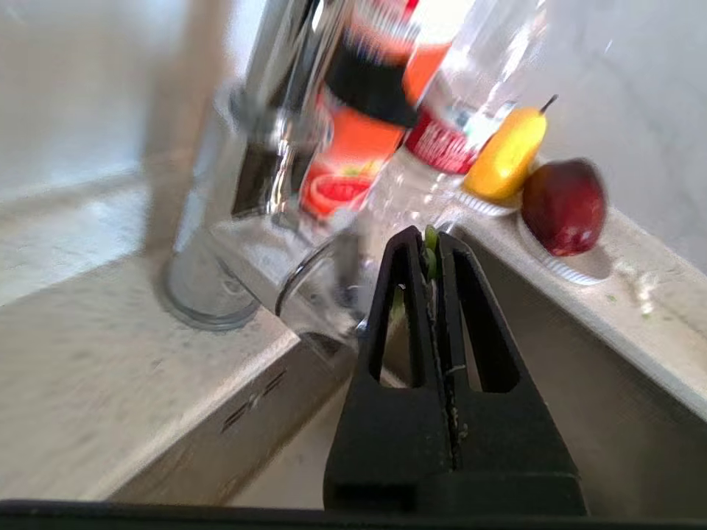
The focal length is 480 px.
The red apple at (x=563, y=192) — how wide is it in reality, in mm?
It measures about 76 millimetres.

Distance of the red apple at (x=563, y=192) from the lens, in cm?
Looks like 44.2 centimetres.

